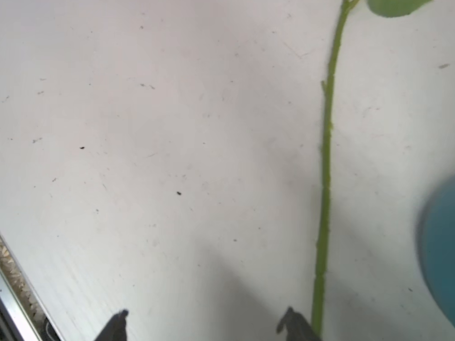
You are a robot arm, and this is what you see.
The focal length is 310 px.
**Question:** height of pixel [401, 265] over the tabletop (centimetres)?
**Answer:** Its height is 0.0 centimetres.

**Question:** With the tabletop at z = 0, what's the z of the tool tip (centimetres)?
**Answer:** The drop is 7.5 centimetres.

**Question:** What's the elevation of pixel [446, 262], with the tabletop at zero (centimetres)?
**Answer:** Its height is 2.2 centimetres.

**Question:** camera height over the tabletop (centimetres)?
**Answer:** The camera is at 18.1 centimetres.

